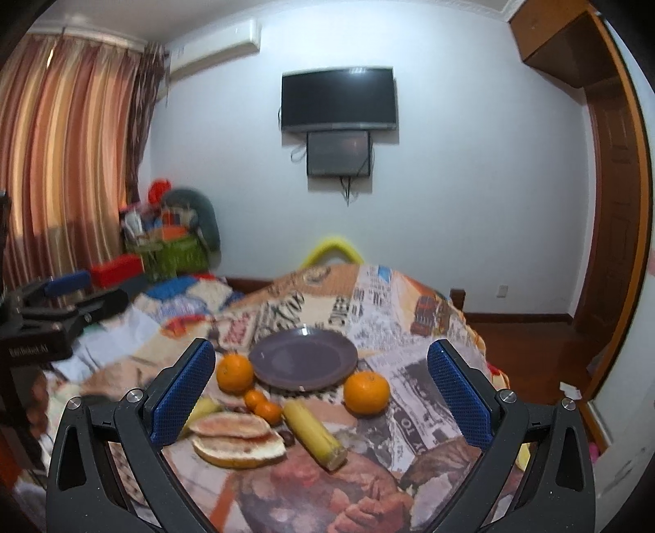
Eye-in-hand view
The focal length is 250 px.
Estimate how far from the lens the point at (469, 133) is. 1.24m
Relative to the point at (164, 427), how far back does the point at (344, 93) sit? 1.22m
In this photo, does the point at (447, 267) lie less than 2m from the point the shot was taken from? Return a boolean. true
